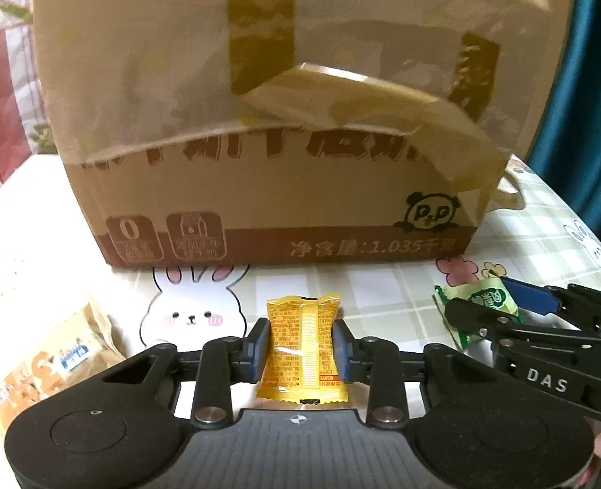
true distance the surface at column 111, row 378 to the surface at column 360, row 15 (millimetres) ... 169
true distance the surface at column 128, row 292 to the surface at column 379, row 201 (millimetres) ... 175
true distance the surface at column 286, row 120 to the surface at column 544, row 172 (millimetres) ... 608
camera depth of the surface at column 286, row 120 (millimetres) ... 141
